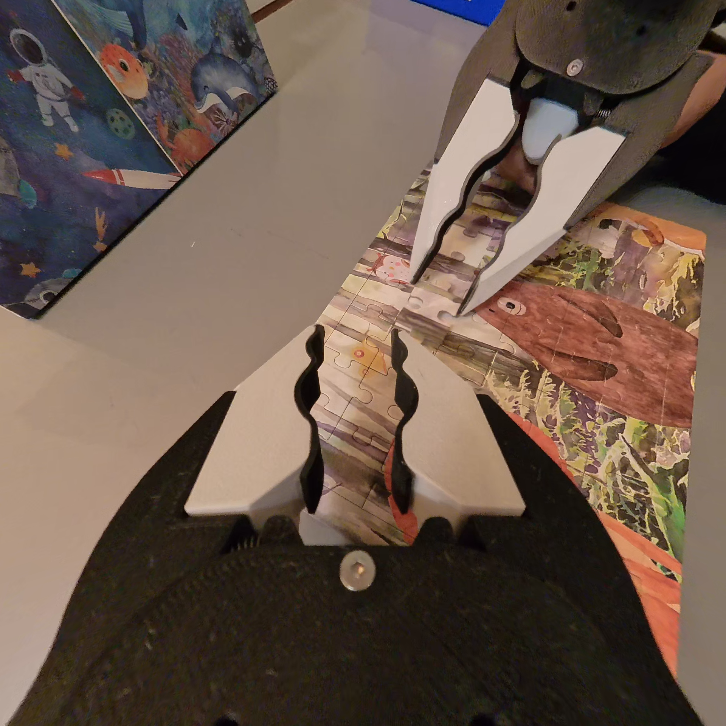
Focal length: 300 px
So how far away from us is the surface at (178, 713) in this picture, in m? Reply in plain English.
Roughly 0.037 metres from the viewpoint.
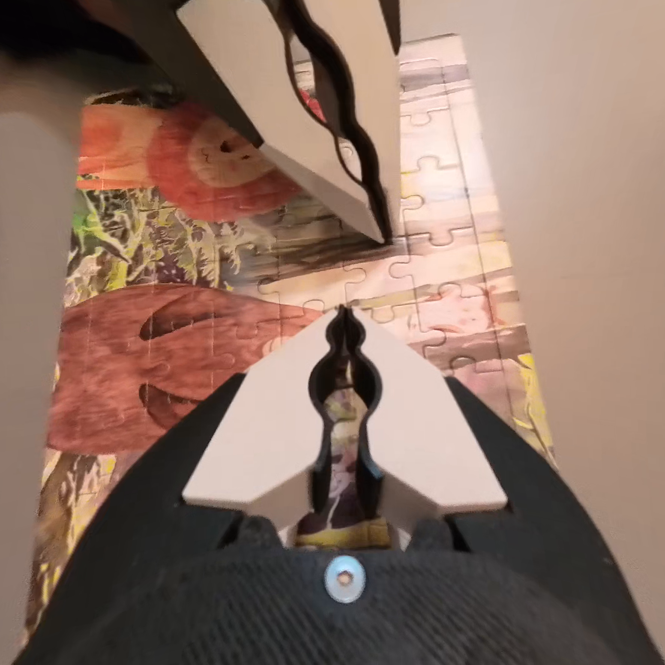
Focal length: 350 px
So how far away from us is the surface at (146, 439) in this picture, in m? Reply in plain English.
Roughly 0.154 metres from the viewpoint.
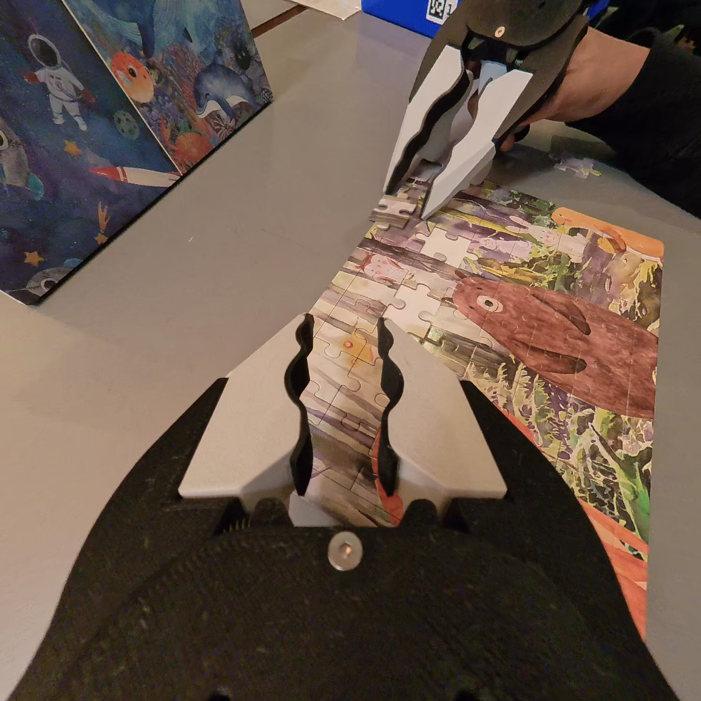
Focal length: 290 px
So how far away from us is the surface at (668, 268) in this picture, in m? Reply in plain English.
Roughly 0.230 metres from the viewpoint.
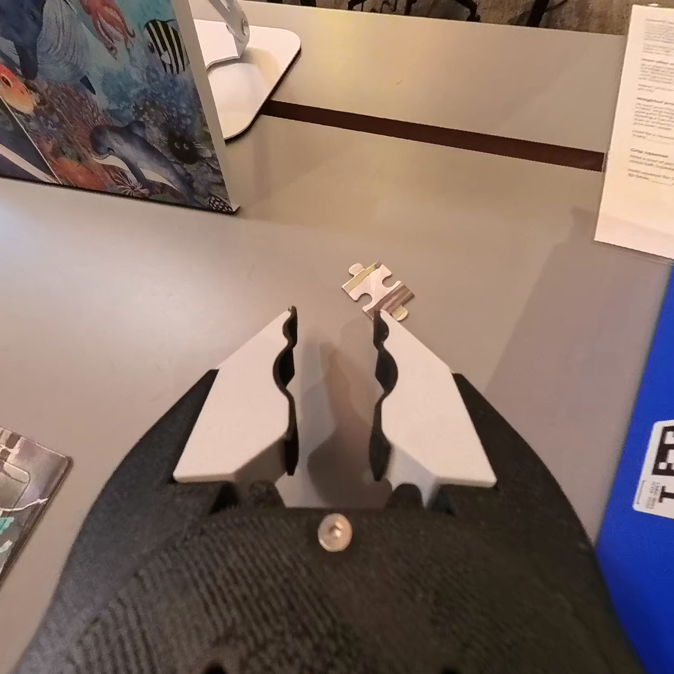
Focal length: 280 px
So how far away from us is the surface at (589, 11) in this picture, in m? Reply in plain English.
Roughly 1.466 metres from the viewpoint.
